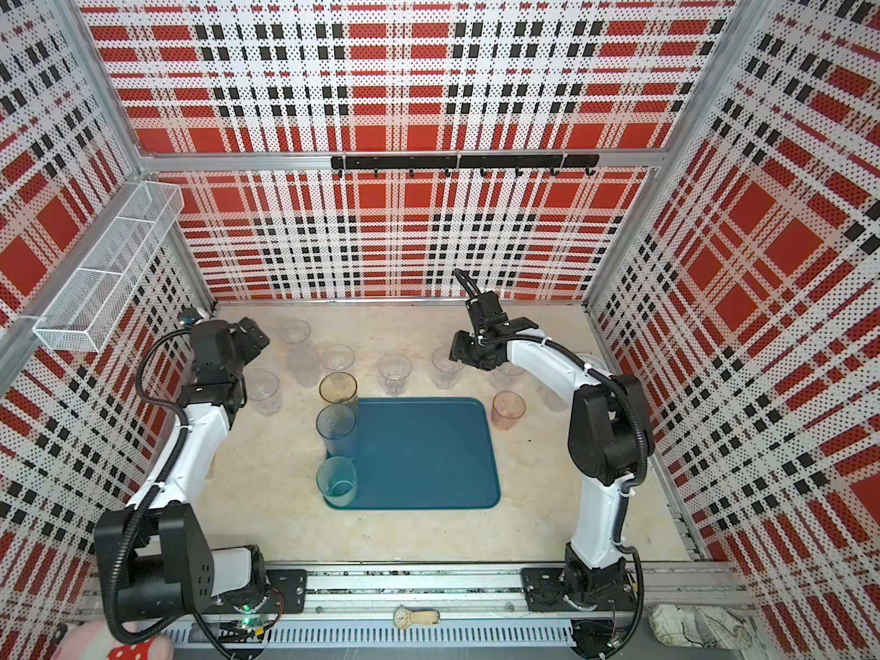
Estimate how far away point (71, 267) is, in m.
0.704
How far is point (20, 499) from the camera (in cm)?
62.7
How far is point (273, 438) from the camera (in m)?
0.961
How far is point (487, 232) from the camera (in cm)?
110.7
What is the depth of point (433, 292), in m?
1.273
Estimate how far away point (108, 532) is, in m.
0.404
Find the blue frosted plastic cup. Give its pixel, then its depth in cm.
(336, 422), 89.3 cm
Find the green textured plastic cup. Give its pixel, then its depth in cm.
(337, 479), 87.1 cm
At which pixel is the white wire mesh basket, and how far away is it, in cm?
(83, 315), 69.4 cm
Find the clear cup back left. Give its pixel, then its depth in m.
(295, 332), 1.120 m
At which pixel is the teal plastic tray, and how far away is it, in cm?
(443, 455), 91.6 cm
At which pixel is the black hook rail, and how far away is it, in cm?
(410, 163), 89.7 cm
